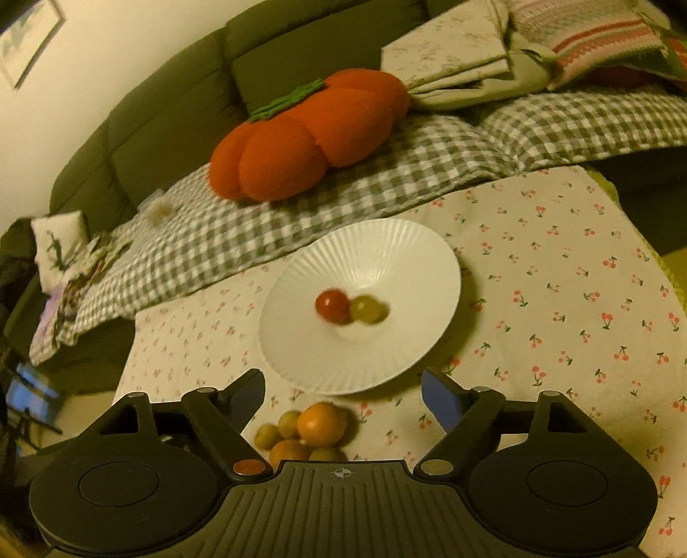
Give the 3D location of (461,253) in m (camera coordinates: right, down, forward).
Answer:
(0.130, -0.049, 0.338)

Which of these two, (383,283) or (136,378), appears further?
(136,378)

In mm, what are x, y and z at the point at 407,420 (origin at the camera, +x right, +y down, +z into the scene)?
(52, 102, 248)

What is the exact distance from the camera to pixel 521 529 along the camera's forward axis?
0.036 meters

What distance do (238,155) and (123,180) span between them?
864 millimetres

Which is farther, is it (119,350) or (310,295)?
(119,350)

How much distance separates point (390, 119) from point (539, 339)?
0.340 m

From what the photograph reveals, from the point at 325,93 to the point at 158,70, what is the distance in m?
0.868

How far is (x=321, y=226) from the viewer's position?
43.5 cm

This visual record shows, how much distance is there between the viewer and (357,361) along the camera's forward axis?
0.942 feet

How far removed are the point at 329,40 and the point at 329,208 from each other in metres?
0.592

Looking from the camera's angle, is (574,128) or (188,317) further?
(188,317)

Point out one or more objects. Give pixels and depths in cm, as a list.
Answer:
- red tomato [332,305]: 32.5 cm

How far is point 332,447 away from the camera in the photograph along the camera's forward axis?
25.8 centimetres

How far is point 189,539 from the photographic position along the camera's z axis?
0.115ft

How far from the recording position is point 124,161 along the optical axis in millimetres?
891

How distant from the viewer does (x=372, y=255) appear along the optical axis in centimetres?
36.2

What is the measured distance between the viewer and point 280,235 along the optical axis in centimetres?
45.3
